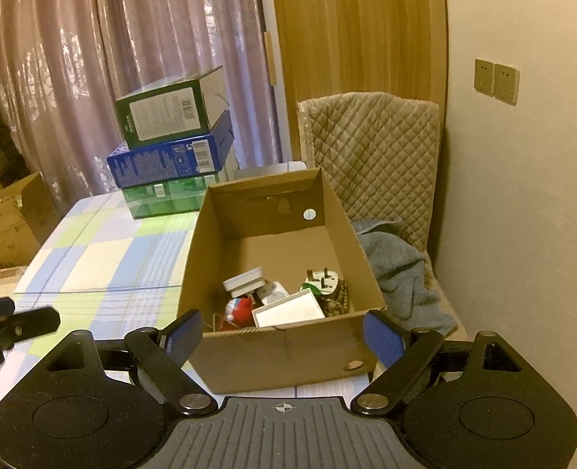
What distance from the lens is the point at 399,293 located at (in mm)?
777

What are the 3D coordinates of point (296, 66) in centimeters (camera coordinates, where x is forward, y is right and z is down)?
(71.8, 2.4, -44.8)

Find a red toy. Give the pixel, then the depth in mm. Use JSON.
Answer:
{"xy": [240, 310], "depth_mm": 408}

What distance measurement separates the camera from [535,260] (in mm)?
531

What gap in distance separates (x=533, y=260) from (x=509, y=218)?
0.426 feet

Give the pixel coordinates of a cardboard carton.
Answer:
[9, 221]

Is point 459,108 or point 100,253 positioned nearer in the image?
point 100,253

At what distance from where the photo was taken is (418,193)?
87.3 cm

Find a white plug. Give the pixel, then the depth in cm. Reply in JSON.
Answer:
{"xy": [325, 282], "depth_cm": 45.8}

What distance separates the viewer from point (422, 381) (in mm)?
71

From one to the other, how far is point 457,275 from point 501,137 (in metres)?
0.503

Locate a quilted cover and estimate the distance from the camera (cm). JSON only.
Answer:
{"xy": [369, 144], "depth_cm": 80.1}

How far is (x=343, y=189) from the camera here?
856 mm

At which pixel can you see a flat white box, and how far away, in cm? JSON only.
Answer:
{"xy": [288, 312], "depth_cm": 39.8}

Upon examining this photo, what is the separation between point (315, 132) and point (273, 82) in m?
0.470

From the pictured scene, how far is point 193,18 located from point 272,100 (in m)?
0.637

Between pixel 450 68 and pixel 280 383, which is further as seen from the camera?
pixel 450 68

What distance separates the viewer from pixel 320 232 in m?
0.595

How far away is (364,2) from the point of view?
0.615 meters

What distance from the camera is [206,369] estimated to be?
11.99 inches

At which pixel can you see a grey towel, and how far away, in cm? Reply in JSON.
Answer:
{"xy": [398, 269], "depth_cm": 80.3}

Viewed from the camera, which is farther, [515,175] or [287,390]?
[515,175]

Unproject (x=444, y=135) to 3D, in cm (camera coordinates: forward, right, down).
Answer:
(86.3, 51.1, -32.8)
